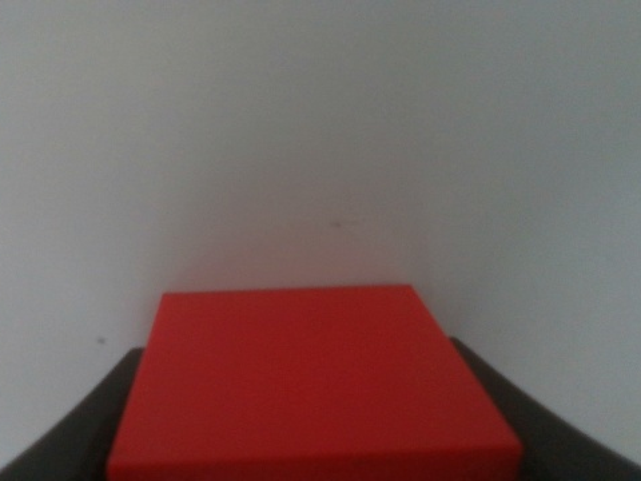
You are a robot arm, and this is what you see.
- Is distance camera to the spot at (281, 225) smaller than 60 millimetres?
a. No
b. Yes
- a
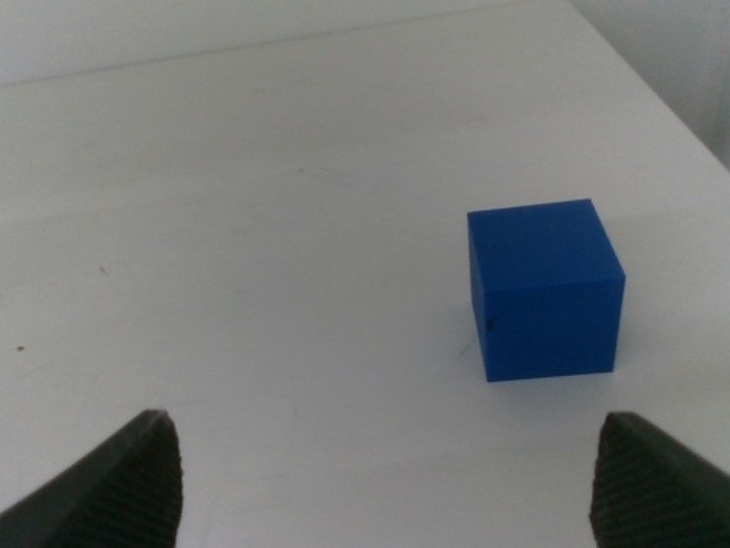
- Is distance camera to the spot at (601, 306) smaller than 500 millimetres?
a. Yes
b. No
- a
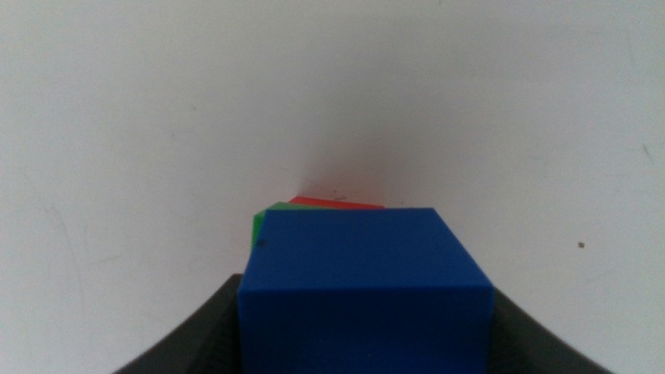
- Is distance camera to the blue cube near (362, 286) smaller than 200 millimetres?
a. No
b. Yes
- b
